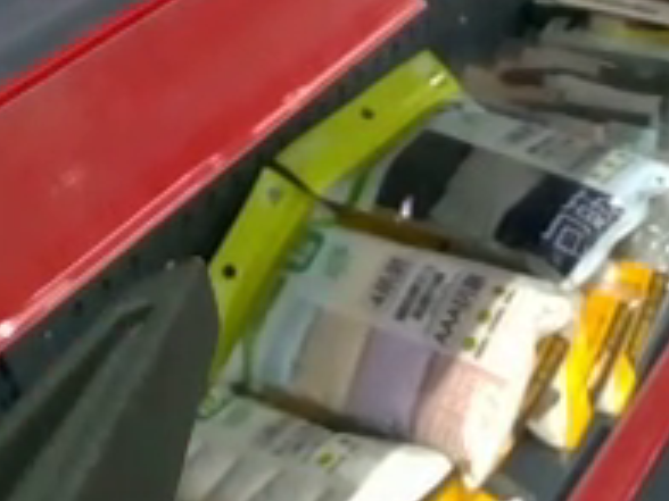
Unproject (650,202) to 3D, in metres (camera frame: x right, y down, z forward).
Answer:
(0.204, -0.031, 0.717)

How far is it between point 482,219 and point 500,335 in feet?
0.296

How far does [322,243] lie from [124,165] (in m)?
0.494

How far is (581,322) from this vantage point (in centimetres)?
66.9

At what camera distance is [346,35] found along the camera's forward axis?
29.9cm

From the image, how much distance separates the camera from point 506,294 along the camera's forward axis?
0.662 metres

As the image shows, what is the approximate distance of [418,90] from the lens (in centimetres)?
83.4

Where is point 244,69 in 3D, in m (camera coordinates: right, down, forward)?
(-0.020, -0.041, 0.276)

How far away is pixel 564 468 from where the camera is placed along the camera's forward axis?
65.5 centimetres

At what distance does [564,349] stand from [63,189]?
465 mm

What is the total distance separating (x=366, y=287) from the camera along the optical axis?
2.322 feet

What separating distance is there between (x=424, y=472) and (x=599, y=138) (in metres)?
0.324

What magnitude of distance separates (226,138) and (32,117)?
4.8 cm

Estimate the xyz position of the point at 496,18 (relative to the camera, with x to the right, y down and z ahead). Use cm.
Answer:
(14.4, -20.3, 100.8)

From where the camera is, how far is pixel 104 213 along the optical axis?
0.252 metres

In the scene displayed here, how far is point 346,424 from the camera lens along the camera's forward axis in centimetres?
68.4

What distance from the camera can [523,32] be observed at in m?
1.036

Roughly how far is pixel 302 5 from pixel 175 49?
40 mm
